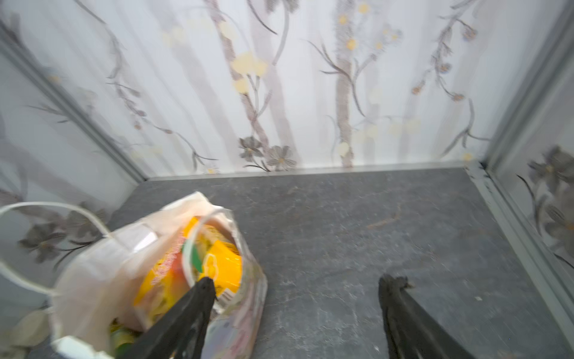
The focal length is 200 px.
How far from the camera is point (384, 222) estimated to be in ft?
1.607

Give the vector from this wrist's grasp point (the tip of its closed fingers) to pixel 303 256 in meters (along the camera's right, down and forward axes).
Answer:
(0.023, 0.133, 0.380)

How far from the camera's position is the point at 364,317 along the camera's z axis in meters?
0.376

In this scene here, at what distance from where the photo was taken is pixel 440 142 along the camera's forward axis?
22.33 inches

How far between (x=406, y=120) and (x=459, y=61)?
0.494 feet

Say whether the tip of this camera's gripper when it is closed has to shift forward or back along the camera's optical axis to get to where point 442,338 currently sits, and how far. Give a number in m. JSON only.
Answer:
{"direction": "back", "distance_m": 0.034}

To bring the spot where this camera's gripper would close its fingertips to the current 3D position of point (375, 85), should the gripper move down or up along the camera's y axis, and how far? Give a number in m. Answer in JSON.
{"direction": "up", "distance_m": 0.249}

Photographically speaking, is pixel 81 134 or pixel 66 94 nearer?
pixel 66 94

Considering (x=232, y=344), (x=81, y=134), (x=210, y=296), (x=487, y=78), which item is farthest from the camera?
(x=81, y=134)

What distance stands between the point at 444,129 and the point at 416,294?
397 mm

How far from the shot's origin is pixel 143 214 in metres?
0.670

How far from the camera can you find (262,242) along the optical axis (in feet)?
1.695

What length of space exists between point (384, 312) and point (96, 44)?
0.764 m

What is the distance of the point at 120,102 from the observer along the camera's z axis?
61.1 cm

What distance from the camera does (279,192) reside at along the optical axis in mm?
619

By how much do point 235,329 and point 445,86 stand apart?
0.610 metres

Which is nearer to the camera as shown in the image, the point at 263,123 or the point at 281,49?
the point at 281,49

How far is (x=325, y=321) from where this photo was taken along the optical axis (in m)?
0.384

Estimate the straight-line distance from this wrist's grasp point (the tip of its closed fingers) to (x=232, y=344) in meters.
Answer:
0.253

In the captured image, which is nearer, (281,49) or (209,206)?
(209,206)

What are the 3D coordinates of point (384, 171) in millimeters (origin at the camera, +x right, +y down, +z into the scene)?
(262, -3, 596)

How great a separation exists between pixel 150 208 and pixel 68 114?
355 mm

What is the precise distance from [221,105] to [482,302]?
0.708 m

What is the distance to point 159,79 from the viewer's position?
0.549 metres

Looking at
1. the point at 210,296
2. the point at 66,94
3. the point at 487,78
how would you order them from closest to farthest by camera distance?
the point at 210,296, the point at 487,78, the point at 66,94

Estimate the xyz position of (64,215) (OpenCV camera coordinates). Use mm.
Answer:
(-696, 123, 612)

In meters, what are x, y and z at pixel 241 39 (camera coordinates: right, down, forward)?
(-0.123, -0.286, 0.464)
